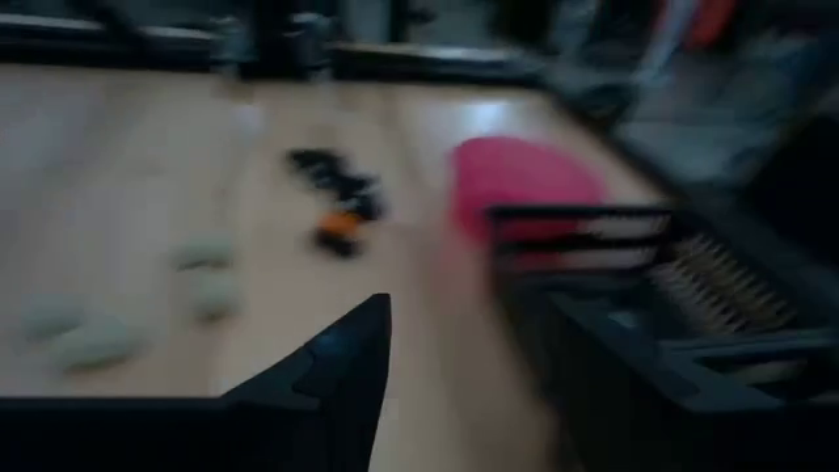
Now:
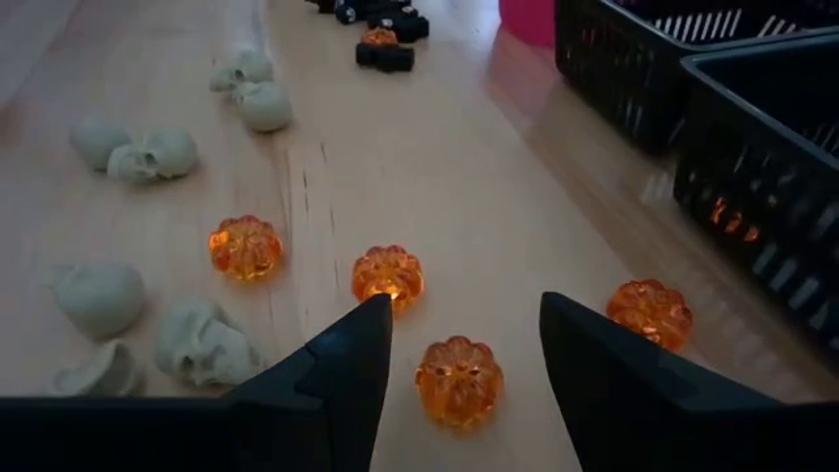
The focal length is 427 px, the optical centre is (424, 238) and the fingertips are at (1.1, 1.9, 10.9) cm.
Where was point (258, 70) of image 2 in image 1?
[218, 251]
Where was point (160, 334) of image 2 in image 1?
out of view
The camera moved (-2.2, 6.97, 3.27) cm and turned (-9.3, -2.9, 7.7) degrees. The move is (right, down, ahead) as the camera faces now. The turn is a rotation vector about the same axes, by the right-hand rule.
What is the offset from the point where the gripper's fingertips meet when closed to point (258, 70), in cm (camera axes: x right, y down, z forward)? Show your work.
Same point in image 1: (218, 251)
Lens distortion: small
Without the rotation = (218, 251) rotated by (9.3, 2.9, -7.7) degrees = (242, 208)
Parallax in y = 208 - 70 = 138 px
Pixels from centre = 208 - 238 = -30 px
Depth = (focal length × move down - pixels from centre × move ahead) / parallax = (427 × 6.97 - (-30) × 3.27) / 138 = (2976.19 - (-98.1)) / 138 = 3074.29 / 138 = 22.3 cm
Right of the camera = (x - centre x) × depth / focal length = (258 - 424) × 22.3 / 427 = -8.7 cm
Down from the camera = (y - centre y) × depth / focal length = (70 - 238) × 22.3 / 427 = -8.8 cm
Offset = (right, down, depth) - fingertips = (-8.7, -8.8, 22.3) - (1.1, 1.9, 10.9) = (-9.8, -10.7, 11.4) cm
Is that point where the fingertips would close? no
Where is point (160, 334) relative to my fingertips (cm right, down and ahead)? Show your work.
Same point in image 1: out of view, so can't triangulate
Depth ≈ 11.3 cm
Right of the camera = (x - centre x) × depth / focal length = (160 - 424) × 11.3 / 427 = -7.0 cm
Down from the camera = (y - centre y) × depth / focal length = (334 - 238) × 11.3 / 427 = 2.5 cm
Offset = (right, down, depth) - fingertips = (-7.0, 2.5, 11.3) - (1.1, 1.9, 10.9) = (-8.1, 0.6, 0.4) cm
Is that point where the fingertips would close? no
